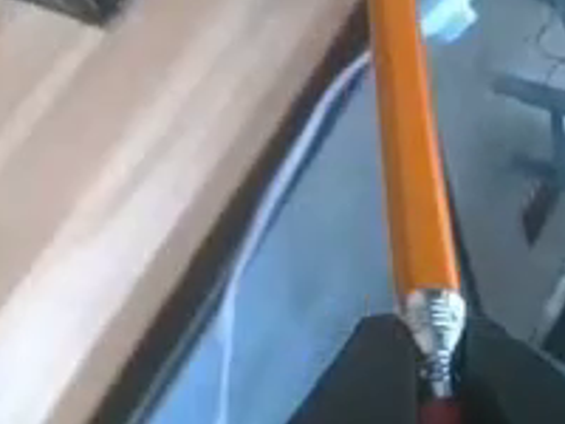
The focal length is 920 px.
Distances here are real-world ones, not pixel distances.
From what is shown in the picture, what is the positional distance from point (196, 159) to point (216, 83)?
0.04 m

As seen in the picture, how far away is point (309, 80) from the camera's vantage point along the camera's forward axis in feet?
1.71

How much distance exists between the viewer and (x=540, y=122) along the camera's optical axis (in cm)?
379.6

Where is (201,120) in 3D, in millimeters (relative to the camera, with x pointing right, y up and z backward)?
(-38, 44, -450)

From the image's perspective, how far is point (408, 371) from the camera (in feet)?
0.28

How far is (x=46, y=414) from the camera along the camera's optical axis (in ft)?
1.38

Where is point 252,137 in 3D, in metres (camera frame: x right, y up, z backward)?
(-0.015, 0.040, -0.491)

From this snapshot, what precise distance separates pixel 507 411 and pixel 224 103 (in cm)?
39.4

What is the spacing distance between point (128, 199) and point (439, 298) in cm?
33.8

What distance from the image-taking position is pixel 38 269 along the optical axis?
390mm

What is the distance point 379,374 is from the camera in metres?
0.09

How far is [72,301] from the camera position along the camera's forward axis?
413mm

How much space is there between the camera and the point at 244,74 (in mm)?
468

